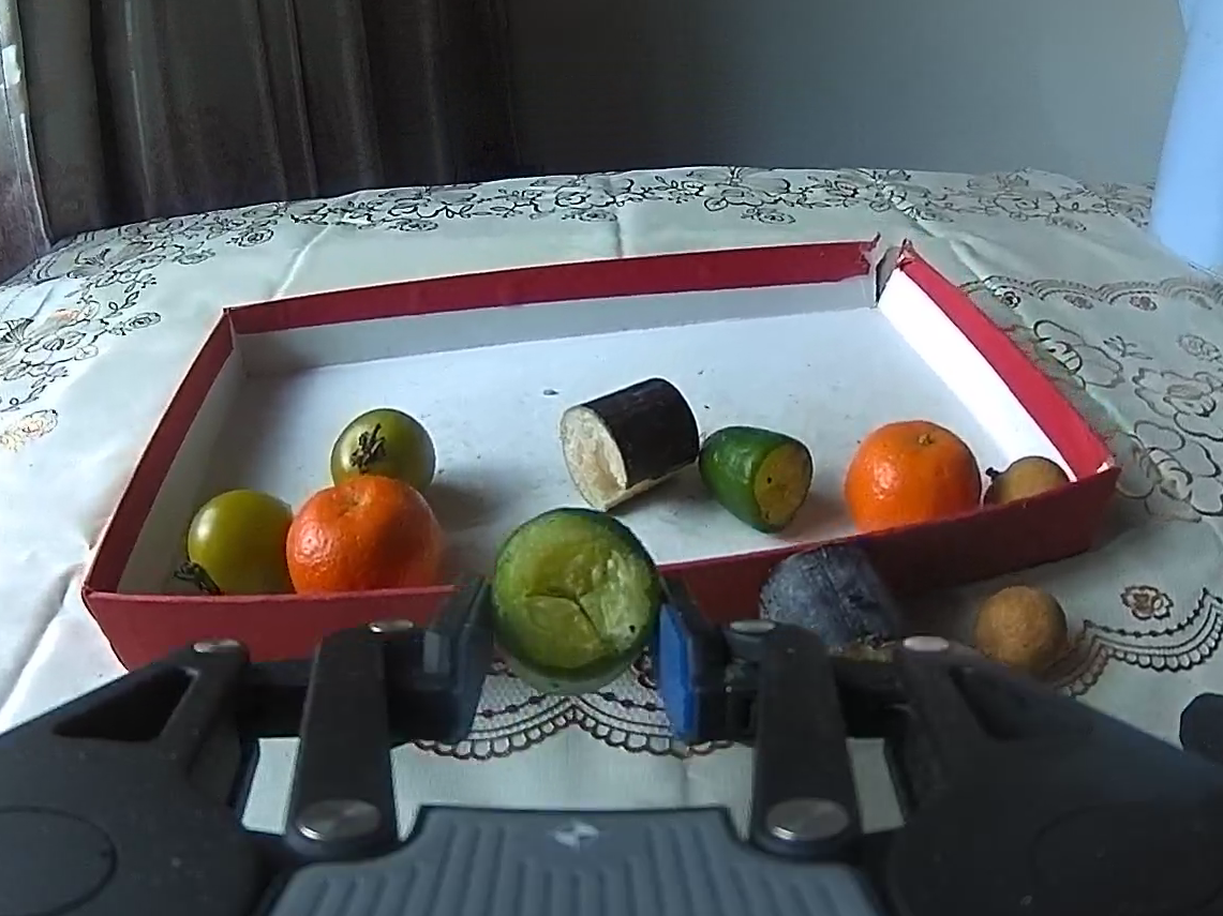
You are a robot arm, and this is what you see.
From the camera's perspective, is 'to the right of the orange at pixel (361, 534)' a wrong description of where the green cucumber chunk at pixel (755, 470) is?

No

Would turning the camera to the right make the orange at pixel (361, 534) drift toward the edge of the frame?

Yes

